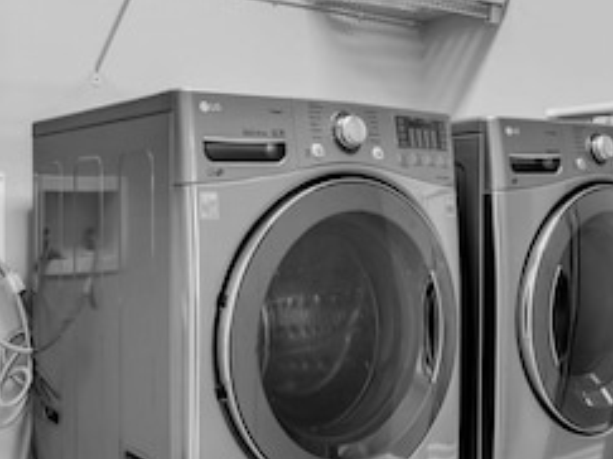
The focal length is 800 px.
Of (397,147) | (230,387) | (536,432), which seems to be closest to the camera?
(230,387)

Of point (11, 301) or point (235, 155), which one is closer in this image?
point (235, 155)

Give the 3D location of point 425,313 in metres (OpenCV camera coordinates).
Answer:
(0.23, 0.17, 1.73)

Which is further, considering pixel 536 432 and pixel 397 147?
pixel 536 432

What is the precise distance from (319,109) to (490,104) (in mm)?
1356

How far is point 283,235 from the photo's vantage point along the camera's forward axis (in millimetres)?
1491

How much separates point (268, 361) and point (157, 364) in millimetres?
211

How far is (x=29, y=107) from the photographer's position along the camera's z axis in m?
1.94

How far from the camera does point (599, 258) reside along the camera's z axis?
7.06ft

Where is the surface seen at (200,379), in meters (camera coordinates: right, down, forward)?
(-0.19, 0.26, 1.40)

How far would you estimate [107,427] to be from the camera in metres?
1.63

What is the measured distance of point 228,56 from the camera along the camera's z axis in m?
2.38

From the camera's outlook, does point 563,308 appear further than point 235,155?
Yes

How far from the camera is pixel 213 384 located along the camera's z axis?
55.9 inches

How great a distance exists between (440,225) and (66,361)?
872 mm

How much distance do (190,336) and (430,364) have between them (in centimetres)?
58

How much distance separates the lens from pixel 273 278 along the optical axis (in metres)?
1.51

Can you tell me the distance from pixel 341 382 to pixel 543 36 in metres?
1.49

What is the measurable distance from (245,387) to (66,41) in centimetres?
107

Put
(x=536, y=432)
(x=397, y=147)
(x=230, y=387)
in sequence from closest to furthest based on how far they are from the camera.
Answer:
1. (x=230, y=387)
2. (x=397, y=147)
3. (x=536, y=432)

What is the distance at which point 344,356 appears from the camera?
1.67 meters

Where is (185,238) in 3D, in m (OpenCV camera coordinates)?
(-0.21, 0.02, 1.38)

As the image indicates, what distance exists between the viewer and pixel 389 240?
5.56ft
